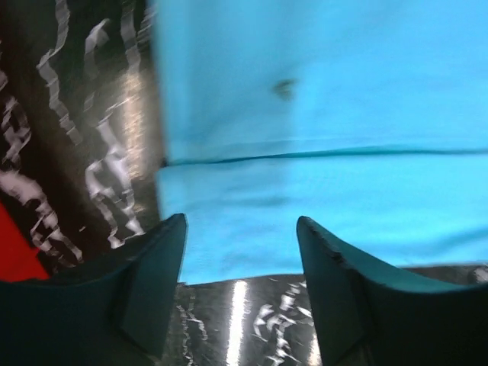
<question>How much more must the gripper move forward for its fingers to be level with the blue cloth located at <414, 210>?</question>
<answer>4.5 centimetres</answer>
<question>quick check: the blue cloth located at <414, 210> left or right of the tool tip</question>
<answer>right</answer>
